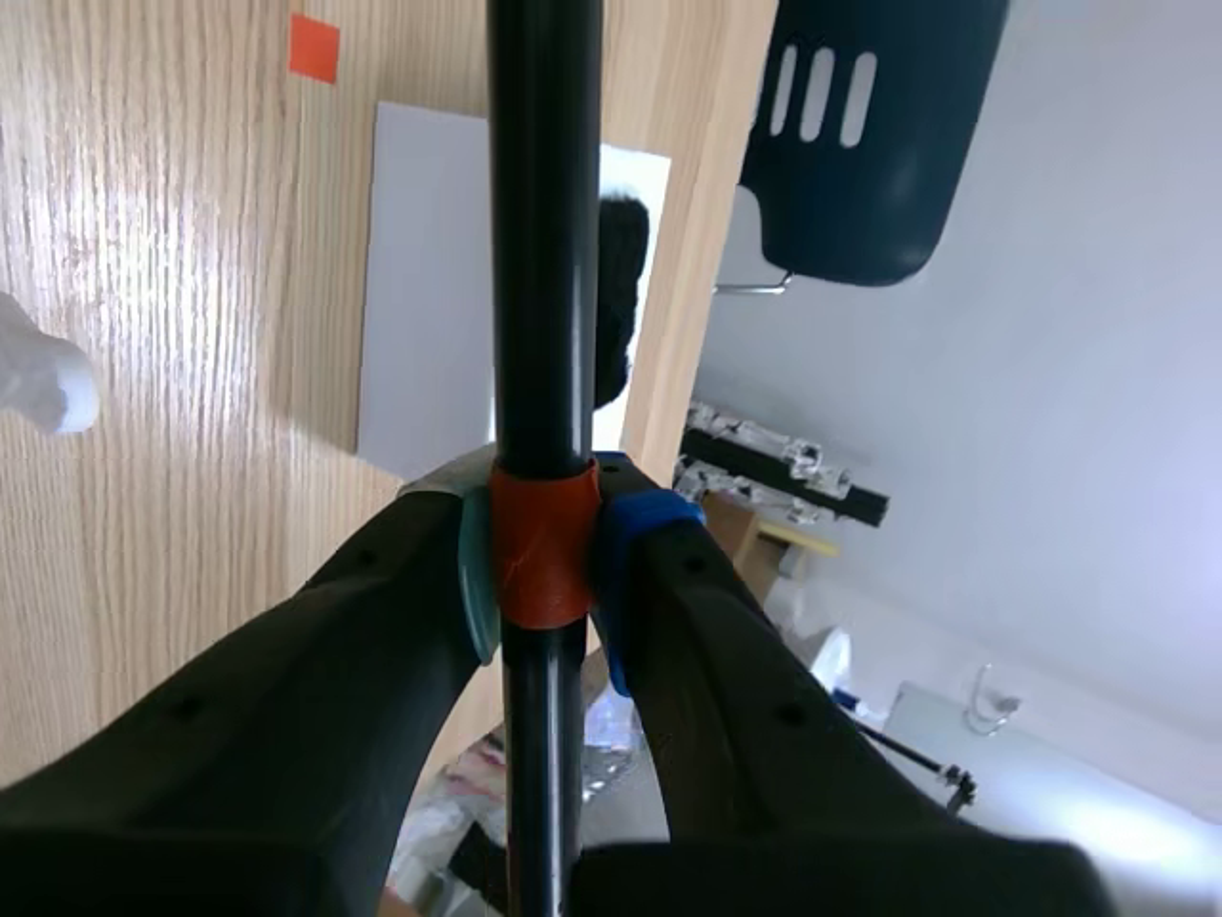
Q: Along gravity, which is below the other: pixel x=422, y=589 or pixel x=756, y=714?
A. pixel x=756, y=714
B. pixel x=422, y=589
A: B
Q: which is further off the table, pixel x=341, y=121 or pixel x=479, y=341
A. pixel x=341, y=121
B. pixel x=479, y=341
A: B
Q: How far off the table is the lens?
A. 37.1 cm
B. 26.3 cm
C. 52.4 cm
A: B
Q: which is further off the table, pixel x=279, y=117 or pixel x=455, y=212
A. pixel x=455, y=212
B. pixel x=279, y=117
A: A
